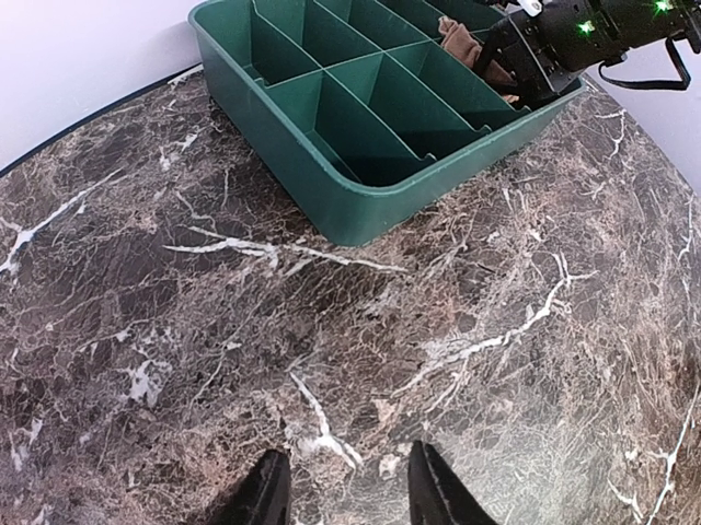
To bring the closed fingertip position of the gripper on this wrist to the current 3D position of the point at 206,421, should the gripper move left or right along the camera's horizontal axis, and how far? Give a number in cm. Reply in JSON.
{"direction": "left", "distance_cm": 8.3}

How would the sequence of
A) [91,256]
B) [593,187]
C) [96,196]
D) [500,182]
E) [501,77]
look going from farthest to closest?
[593,187] → [500,182] → [501,77] → [96,196] → [91,256]

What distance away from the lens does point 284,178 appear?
0.843 ft

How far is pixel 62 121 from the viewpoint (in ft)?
0.903

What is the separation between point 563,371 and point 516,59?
23.5cm

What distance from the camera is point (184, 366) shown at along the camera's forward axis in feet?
0.698

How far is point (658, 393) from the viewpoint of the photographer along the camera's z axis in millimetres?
252

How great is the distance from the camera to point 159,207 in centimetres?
25.5

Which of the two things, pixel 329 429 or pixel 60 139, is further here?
pixel 60 139

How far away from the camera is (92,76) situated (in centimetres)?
26.7

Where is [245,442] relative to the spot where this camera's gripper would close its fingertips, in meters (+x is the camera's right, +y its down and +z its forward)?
(-0.059, 0.053, 0.110)

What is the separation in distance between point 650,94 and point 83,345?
0.810 m

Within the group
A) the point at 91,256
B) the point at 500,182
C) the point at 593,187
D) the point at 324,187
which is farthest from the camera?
the point at 593,187

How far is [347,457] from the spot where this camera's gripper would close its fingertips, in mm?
132

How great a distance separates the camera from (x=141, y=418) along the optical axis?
19.5cm

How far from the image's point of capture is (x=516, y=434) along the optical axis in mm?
224

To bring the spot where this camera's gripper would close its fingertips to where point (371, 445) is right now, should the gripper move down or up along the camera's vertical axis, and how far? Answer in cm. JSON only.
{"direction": "down", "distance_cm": 5.9}

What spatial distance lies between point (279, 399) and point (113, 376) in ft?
0.357

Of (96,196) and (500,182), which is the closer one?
(96,196)

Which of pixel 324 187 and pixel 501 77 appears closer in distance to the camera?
pixel 324 187

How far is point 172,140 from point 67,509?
28.9 cm

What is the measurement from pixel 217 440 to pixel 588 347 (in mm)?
288

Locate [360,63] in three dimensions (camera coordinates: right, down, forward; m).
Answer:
(0.015, -0.154, 0.262)

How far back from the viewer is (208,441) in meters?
0.197

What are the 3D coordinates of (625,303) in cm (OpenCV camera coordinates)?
(27.1, 3.7, 28.7)

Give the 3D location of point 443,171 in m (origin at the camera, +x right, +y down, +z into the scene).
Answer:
(0.059, -0.055, 0.211)

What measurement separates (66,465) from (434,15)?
498 millimetres
